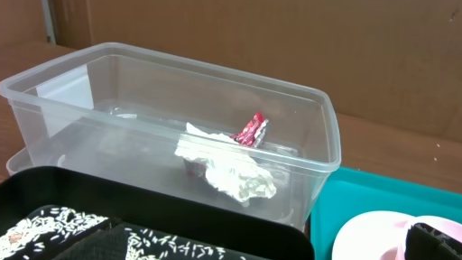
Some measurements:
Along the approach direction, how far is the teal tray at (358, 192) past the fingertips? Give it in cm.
Approx. 25.0 centimeters
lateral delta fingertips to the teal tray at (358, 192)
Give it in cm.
12.3 centimeters right
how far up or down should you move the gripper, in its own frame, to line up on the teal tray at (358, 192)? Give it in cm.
17.7 centimeters down
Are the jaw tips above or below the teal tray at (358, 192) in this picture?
Below
